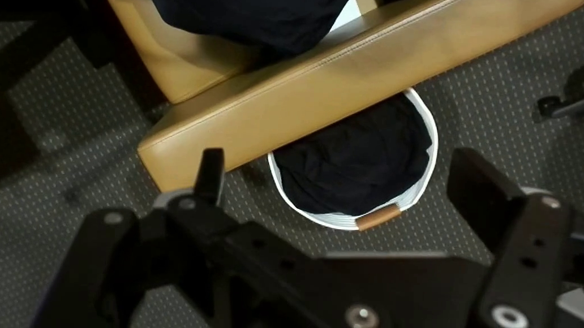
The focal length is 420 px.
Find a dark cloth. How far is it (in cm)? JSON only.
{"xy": [351, 165], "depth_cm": 100.5}
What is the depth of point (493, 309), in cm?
7.1
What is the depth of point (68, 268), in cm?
9.0
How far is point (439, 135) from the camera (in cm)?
130.2
